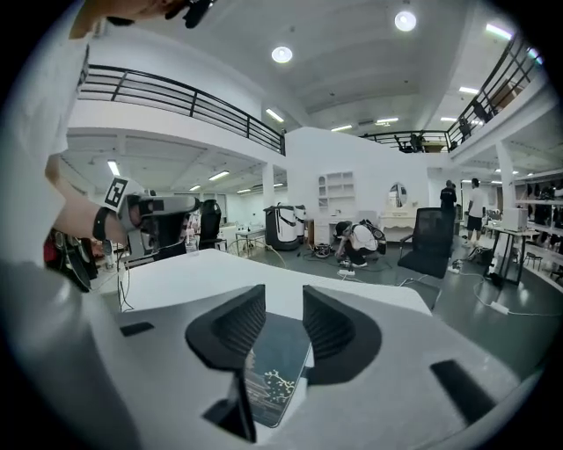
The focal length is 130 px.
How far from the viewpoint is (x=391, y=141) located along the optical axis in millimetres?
3881

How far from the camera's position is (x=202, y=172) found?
4.23 m

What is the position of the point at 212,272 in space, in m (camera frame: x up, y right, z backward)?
(-0.226, -0.308, -0.523)

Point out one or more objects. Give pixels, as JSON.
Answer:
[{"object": "notebook", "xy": [277, 369]}]

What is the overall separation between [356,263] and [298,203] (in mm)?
2478

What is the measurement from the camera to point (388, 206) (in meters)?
2.72

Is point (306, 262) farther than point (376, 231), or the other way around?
point (306, 262)

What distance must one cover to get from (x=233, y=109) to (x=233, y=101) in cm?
44.6

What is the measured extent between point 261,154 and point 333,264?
126.63 inches

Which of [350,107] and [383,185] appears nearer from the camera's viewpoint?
[383,185]

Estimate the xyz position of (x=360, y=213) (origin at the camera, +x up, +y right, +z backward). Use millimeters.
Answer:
(214, 1966, -3097)

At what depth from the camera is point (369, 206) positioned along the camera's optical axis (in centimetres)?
297.6

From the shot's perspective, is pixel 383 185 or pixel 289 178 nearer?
pixel 383 185

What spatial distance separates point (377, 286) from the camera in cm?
35.3

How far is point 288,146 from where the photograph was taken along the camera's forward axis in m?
4.04

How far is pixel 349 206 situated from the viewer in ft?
10.57

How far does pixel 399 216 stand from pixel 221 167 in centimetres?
528.1

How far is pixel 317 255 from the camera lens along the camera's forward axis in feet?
8.43
